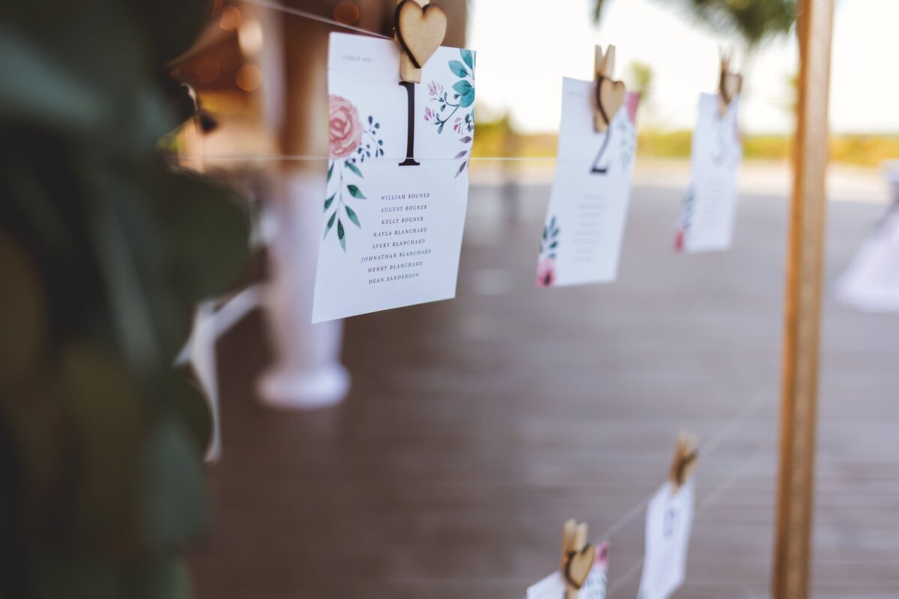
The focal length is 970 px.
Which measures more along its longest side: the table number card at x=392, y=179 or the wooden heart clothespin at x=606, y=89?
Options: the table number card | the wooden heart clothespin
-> the table number card
